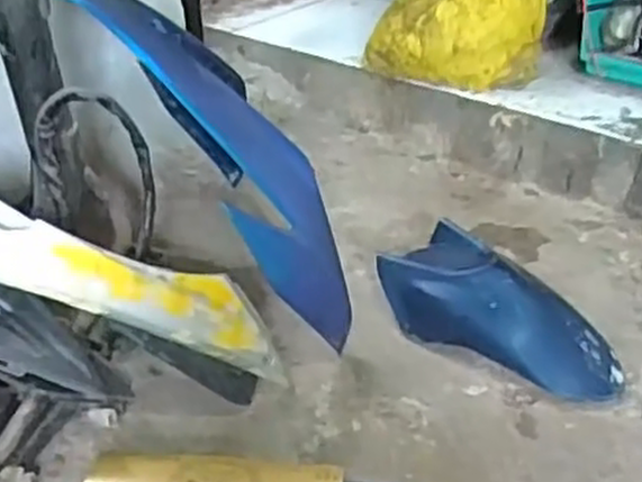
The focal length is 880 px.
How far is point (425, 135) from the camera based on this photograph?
1506mm

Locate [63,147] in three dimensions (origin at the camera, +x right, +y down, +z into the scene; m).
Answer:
(-0.282, -0.102, 0.963)

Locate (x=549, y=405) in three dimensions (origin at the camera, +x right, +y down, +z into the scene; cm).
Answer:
(25.5, 18.3, 98.6)

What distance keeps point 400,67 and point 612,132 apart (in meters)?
0.36

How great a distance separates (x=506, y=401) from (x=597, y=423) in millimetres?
99

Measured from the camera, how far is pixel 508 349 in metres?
1.01

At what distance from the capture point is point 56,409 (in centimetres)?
95.1

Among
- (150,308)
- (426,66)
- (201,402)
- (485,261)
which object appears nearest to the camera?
(150,308)

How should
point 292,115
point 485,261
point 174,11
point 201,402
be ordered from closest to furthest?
1. point 201,402
2. point 485,261
3. point 174,11
4. point 292,115

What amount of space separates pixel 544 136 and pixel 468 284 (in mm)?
420

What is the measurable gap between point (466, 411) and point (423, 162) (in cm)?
59.2

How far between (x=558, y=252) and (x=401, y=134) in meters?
0.40

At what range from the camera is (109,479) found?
2.596 ft

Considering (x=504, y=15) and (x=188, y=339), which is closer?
(x=188, y=339)

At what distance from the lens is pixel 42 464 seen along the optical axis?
902mm

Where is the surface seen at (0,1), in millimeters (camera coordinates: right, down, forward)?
(-313, -234, 856)

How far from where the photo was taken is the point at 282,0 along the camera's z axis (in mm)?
1904

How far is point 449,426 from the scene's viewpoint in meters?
0.95

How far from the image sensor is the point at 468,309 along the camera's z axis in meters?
1.02

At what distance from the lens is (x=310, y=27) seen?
1.74 m

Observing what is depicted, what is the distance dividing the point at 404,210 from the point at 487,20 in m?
0.35

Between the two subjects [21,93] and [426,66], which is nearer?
[21,93]

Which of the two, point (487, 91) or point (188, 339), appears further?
point (487, 91)
